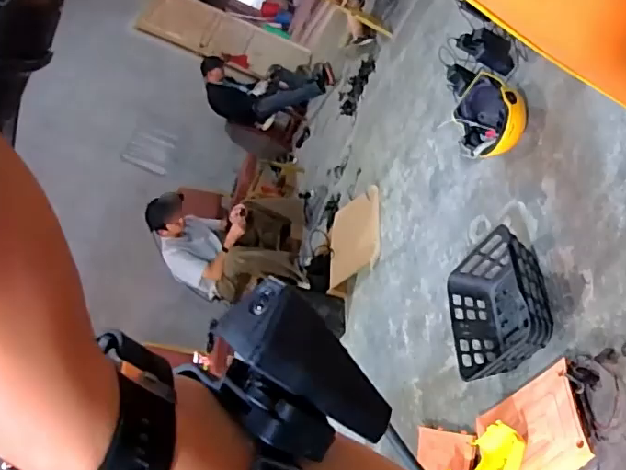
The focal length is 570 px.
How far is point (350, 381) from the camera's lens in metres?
0.200

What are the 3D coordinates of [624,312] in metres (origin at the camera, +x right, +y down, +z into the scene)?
(0.590, 0.153, 0.959)

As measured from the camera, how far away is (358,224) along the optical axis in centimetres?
231.4

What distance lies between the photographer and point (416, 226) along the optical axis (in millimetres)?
1889

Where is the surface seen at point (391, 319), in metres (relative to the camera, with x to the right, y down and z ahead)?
(0.253, 0.274, 1.832)

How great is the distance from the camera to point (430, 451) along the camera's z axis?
1.318 meters

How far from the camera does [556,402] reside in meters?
0.994

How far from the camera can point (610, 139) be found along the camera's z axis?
1129mm

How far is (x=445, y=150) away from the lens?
1.892 m

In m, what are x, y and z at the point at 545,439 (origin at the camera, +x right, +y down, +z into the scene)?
(0.434, 0.406, 0.991)

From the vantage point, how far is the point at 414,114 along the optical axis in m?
2.278

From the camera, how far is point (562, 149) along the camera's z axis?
130.7 centimetres
